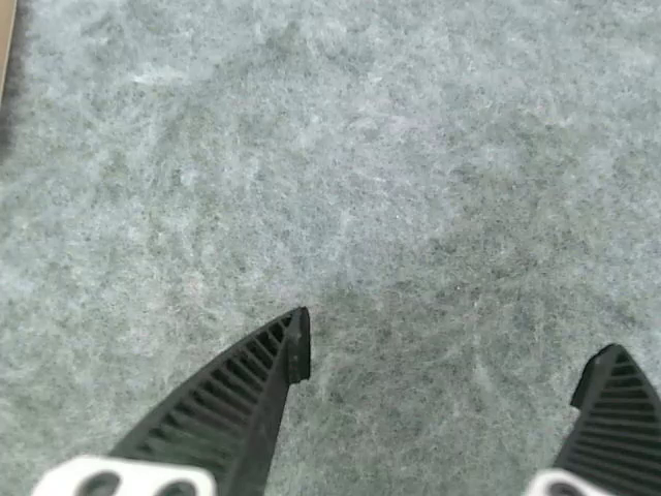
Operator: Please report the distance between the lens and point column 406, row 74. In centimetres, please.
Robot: That's 17.2 centimetres.
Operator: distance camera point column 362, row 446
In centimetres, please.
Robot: Roughly 14.2 centimetres from the viewpoint.
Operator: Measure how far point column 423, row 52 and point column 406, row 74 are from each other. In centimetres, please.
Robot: approx 1.2 centimetres
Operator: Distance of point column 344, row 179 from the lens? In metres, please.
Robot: It's roughly 0.161 metres from the lens.
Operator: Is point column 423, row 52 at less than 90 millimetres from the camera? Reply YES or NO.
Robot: NO
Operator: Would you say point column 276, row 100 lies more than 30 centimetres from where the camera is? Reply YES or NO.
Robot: NO
